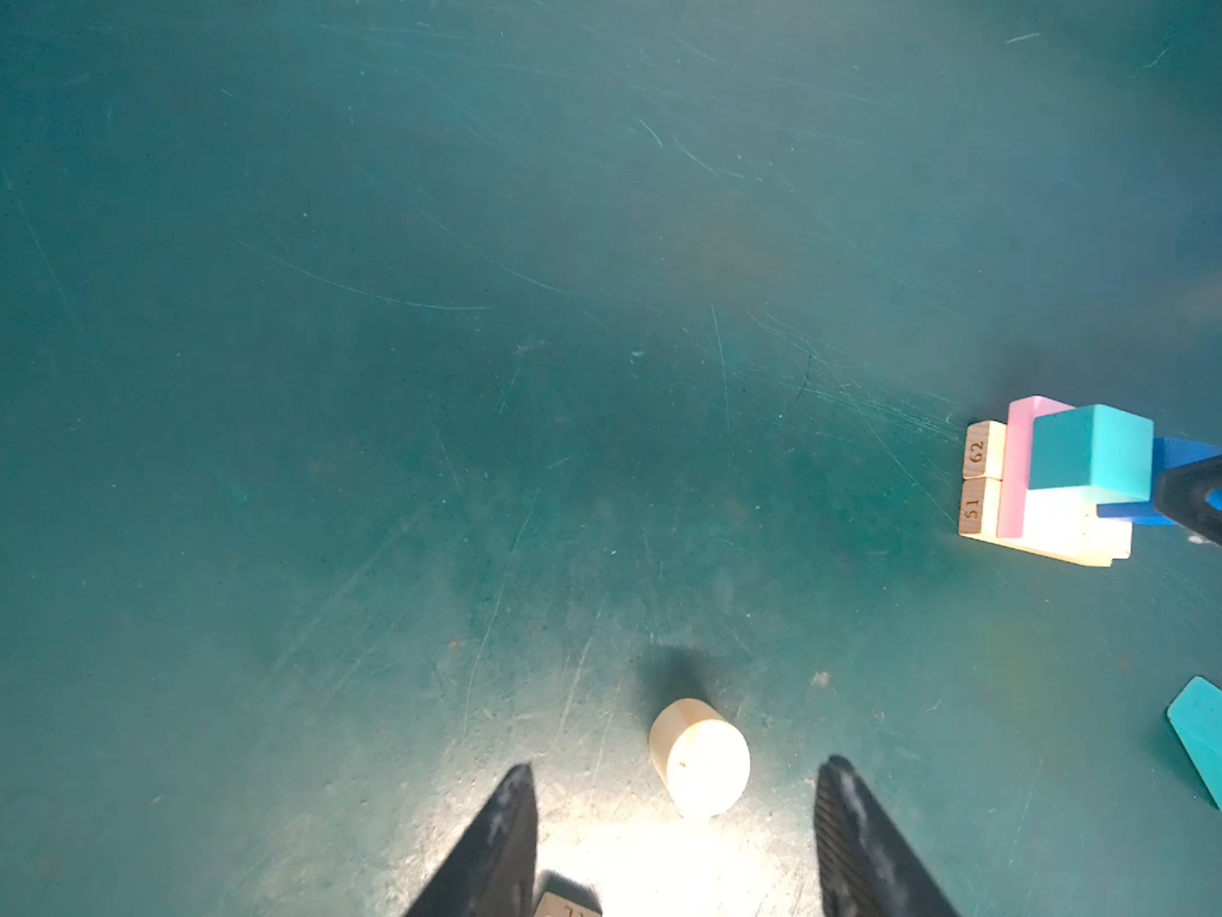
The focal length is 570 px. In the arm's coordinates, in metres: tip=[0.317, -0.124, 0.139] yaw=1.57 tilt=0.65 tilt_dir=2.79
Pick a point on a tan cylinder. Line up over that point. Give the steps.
Tan cylinder: pixel (700, 749)
Going straight down, the gripper lands at: (585, 642)
Gap right in the image ≈ 0.037 m
Gap up in the image ≈ -0.030 m
Image right, in the arm's axes = (cos(yaw), sin(yaw)) = (cos(1.57), sin(1.57)) = (0.001, 1.000)
Image up, in the arm's axes = (-sin(yaw), cos(yaw)) = (-1.000, 0.001)
Move = gap right · image right + gap up · image up = 0.037 · (0.001, 1.000) + (-0.030) · (-1.000, 0.001) = (0.030, 0.037) m
Target = tip + move = (0.317, -0.124) + (0.030, 0.037) = (0.347, -0.087) m
Length of the move = √(0.030² + 0.037²) = 0.048 m
Lined up before the move (within 0.02 m)? 0.048 ≥ 0.02, so no
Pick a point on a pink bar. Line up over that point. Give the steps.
Pink bar: pixel (1029, 410)
Going straight down, the gripper lands at: (585, 642)
Gap right in the image ≈ 0.189 m
Gap up in the image ≈ 0.088 m
Image right, in the arm's axes = (cos(yaw), sin(yaw)) = (cos(1.57), sin(1.57)) = (0.001, 1.000)
Image up, in the arm's axes = (-sin(yaw), cos(yaw)) = (-1.000, 0.001)
Move = gap right · image right + gap up · image up = 0.189 · (0.001, 1.000) + 0.088 · (-1.000, 0.001) = (-0.088, 0.189) m
Target = tip + move = (0.317, -0.124) + (-0.088, 0.189) = (0.229, 0.065) m
Length of the move = √((-0.088)² + 0.189²) = 0.208 m
Lined up before the move (within 0.02 m)? 0.208 ≥ 0.02, so no
